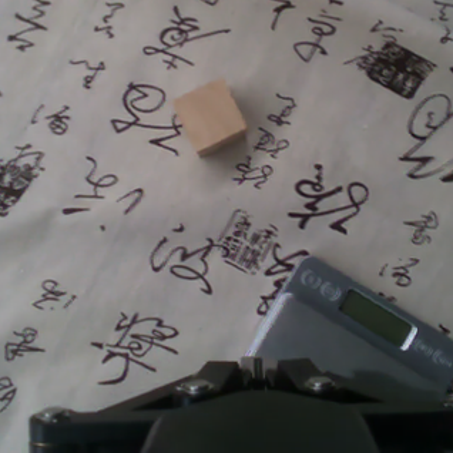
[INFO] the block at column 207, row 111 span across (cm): 3
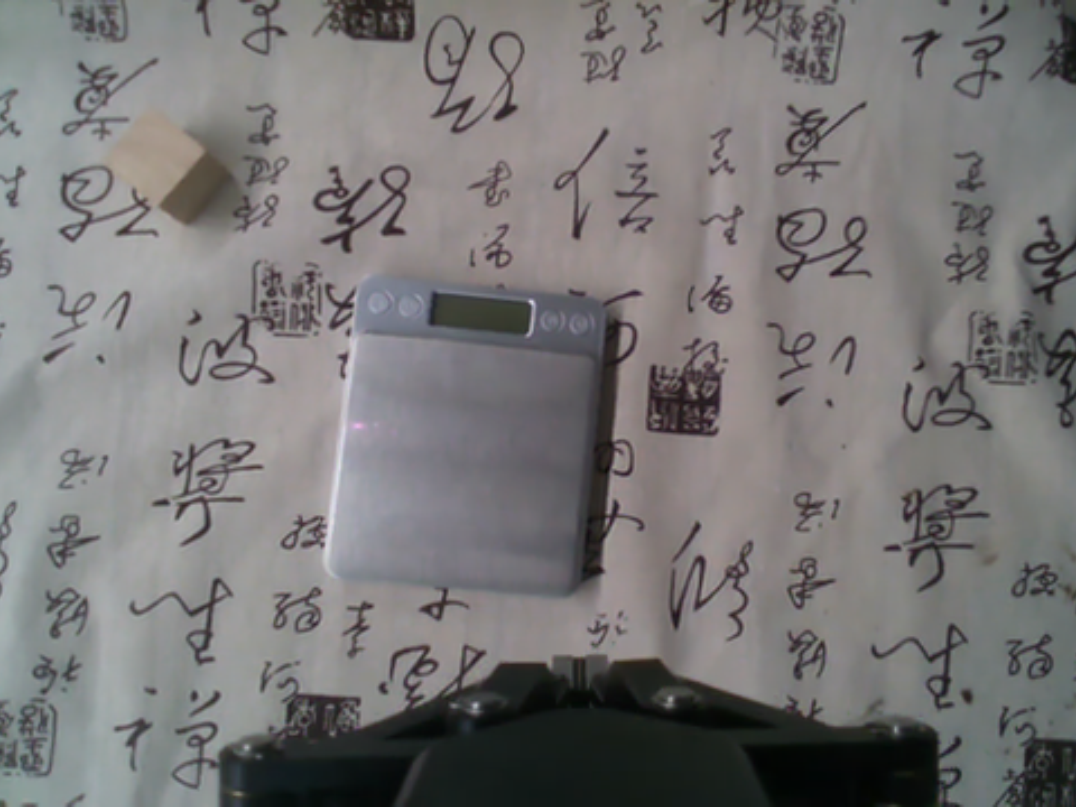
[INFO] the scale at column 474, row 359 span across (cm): 10
